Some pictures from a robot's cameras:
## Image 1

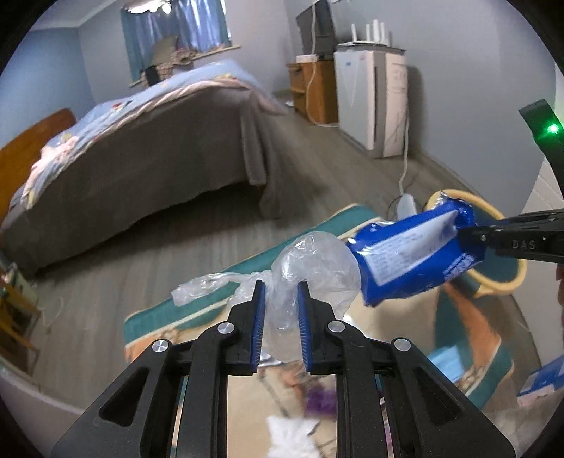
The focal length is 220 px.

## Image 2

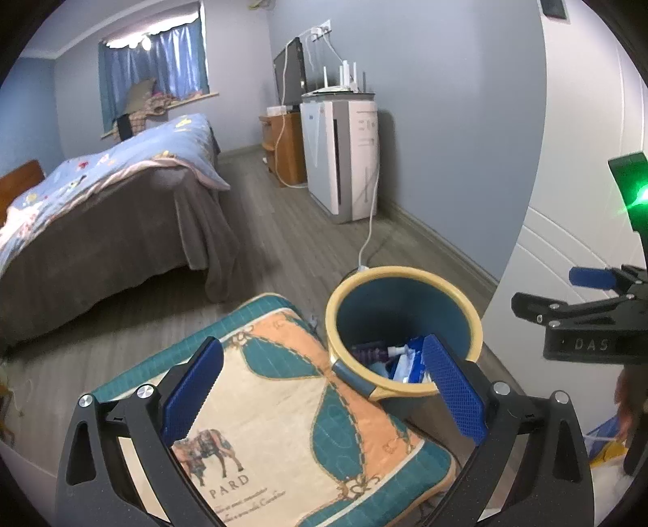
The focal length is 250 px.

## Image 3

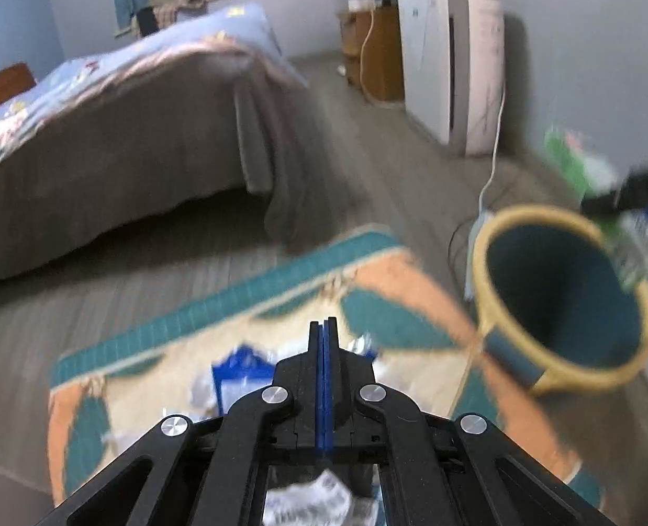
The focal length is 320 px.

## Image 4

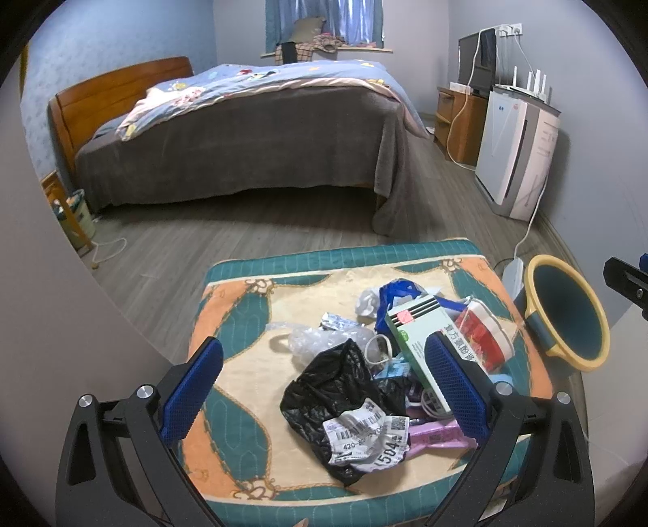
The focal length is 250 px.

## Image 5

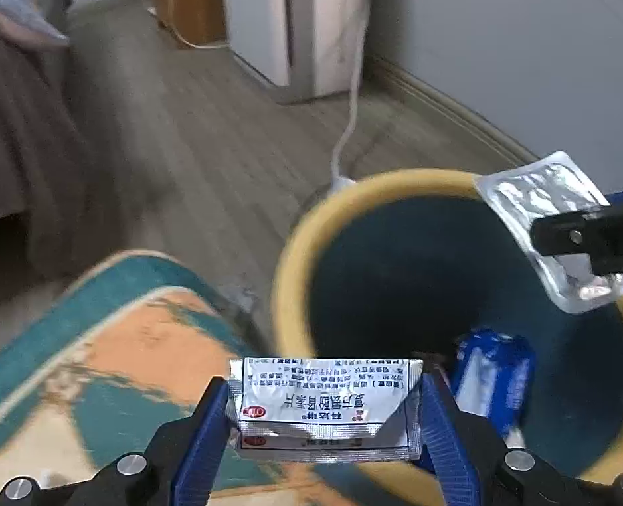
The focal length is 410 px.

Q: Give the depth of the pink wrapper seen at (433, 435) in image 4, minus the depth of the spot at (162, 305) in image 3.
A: -50.8 cm
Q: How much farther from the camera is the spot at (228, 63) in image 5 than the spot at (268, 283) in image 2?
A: 30.3 cm
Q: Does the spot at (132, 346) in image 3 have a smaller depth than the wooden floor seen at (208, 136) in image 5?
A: yep
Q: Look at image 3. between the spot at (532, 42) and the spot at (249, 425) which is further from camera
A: the spot at (532, 42)
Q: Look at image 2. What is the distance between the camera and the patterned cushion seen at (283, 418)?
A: 28.9 cm
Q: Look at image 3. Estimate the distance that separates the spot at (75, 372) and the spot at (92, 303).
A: 54.0 cm
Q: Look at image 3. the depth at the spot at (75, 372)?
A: 30.9 cm
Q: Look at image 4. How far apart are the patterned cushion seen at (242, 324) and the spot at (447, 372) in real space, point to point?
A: 31.2 cm
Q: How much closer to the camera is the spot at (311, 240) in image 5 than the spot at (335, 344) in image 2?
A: 8.4 cm
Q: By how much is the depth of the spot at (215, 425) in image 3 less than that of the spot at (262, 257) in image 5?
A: 54.1 cm
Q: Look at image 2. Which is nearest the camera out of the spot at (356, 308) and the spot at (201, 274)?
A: the spot at (356, 308)
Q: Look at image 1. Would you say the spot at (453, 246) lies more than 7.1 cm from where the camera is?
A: yep
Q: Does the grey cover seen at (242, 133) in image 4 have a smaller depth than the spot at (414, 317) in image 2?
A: nope
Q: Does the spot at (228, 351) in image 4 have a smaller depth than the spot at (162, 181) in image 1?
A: yep
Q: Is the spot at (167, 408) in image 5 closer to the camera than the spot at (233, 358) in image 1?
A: nope
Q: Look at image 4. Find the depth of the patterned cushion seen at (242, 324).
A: 34.4 cm
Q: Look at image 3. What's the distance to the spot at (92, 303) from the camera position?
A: 73.5 cm
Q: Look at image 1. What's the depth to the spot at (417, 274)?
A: 15.3 cm
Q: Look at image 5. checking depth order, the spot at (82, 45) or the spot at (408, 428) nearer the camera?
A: the spot at (408, 428)
